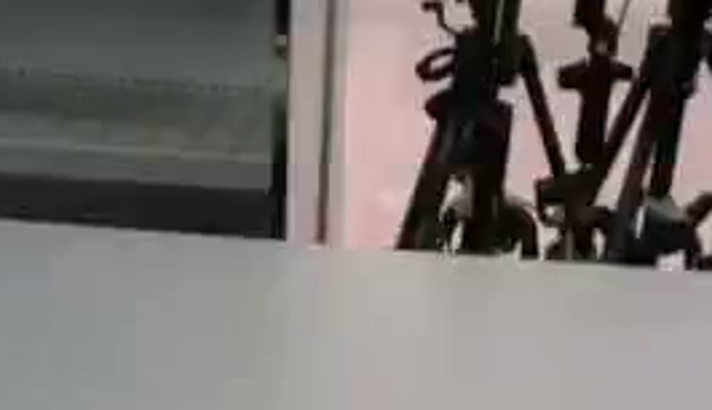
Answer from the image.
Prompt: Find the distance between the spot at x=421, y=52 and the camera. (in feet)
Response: 4.6 feet

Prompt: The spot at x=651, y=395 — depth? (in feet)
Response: 1.5 feet

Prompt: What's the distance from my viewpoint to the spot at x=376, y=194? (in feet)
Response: 4.9 feet

